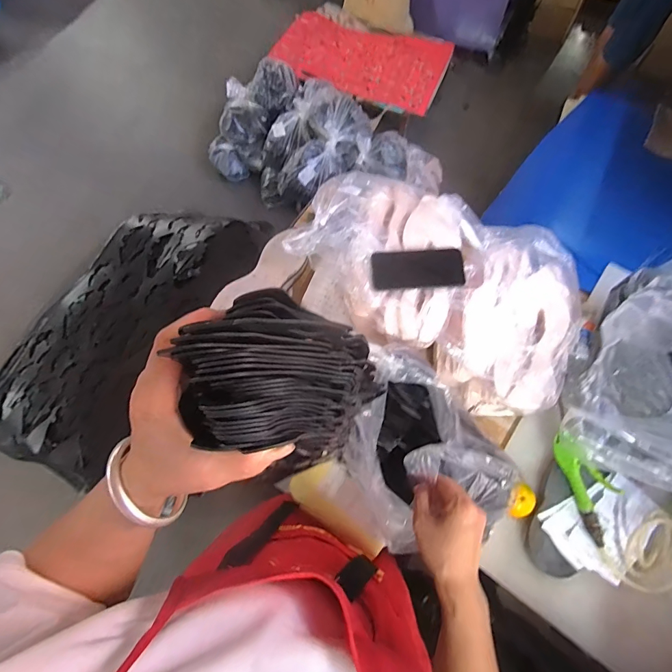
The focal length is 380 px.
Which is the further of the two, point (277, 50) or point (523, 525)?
point (277, 50)

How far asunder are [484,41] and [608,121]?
110.5cm

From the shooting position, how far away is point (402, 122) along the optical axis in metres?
1.88

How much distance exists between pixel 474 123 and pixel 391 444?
6.417ft

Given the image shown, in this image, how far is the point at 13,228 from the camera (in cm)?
162.9

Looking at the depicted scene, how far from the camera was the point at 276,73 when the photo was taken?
5.492 feet

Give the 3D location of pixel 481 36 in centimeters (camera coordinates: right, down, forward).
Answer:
(80.4, -165.5, 211.8)

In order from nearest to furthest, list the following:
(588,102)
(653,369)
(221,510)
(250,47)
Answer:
(653,369) < (221,510) < (588,102) < (250,47)

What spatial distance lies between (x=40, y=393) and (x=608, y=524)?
132.9 centimetres

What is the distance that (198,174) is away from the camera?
5.910 feet

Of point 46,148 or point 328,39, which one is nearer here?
point 46,148

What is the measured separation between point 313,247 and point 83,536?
0.55 meters

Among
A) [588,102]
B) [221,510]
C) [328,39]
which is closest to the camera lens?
[221,510]

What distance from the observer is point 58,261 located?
1683 mm

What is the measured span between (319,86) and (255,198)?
55.2 centimetres

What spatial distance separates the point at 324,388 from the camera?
261 millimetres

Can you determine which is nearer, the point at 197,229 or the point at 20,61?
the point at 197,229

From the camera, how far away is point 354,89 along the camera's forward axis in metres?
1.88

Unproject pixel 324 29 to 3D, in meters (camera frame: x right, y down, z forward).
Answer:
(-0.060, -1.634, 2.045)

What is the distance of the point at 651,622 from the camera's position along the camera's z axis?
1.910 feet

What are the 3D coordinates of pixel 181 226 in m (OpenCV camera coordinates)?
(-0.512, -0.364, 1.270)

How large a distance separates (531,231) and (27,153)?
2164 mm

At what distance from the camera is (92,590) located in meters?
0.30
